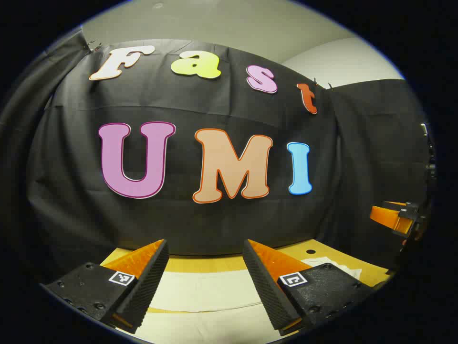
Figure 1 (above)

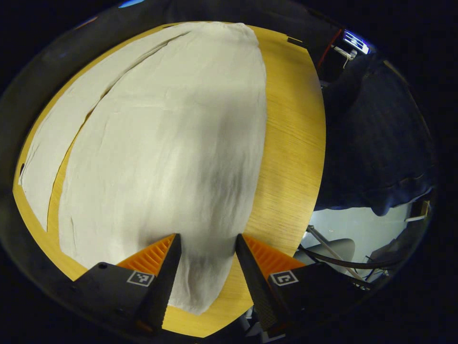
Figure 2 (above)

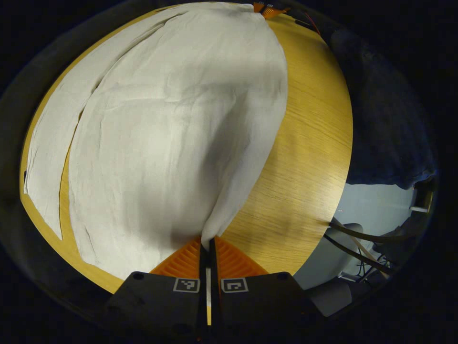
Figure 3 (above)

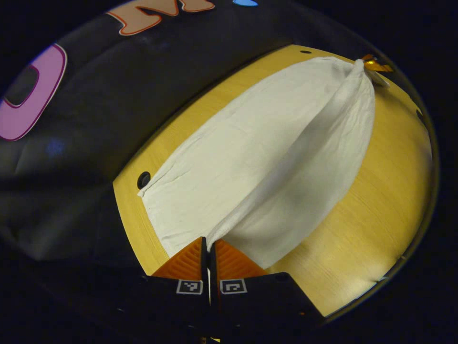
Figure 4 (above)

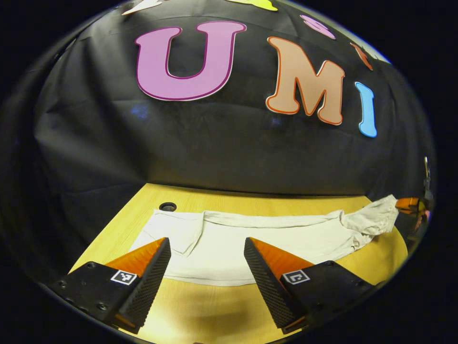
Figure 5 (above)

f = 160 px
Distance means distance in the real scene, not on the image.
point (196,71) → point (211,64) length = 4.2 cm
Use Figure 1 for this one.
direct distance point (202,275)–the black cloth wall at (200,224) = 25.6 cm
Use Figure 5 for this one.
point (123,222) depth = 32.0 cm
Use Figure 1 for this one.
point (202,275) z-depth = 46.4 cm
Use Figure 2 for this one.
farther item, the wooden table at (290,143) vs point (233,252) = the wooden table at (290,143)
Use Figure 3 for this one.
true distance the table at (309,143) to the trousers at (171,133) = 13.3 cm
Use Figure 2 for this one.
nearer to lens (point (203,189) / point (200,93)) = point (203,189)
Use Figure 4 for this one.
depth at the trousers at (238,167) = 27.0 cm
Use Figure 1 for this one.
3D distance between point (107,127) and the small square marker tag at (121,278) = 66.3 cm
